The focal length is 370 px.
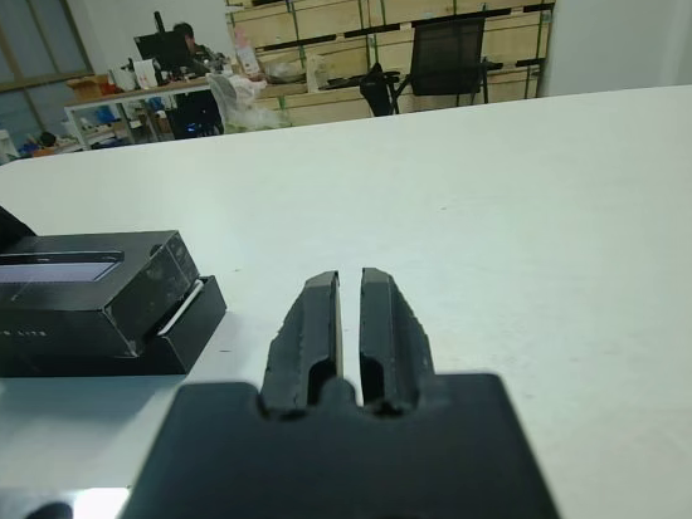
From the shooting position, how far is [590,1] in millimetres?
1961

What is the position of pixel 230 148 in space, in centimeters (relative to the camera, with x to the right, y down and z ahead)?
(-17.2, -16.5, 58.0)

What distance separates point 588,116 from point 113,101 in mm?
3207

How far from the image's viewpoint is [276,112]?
2493mm

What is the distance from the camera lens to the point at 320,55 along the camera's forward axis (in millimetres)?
2543

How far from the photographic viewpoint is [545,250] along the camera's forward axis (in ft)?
0.661

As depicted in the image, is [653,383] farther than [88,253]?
No

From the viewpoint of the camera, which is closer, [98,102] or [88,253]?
[88,253]

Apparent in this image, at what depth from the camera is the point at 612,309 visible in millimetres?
153

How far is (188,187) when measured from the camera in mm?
415

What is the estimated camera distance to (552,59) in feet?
6.977

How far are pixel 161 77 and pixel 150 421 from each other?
3569 millimetres

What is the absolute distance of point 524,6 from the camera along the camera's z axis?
2.172m

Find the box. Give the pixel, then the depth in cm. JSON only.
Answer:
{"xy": [174, 339], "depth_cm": 14.9}

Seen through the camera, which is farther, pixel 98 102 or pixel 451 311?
pixel 98 102

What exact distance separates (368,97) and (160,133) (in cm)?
215.4

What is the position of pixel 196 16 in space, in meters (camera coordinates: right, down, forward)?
(-1.249, -2.027, 3.328)

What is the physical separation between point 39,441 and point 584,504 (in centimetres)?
18.0
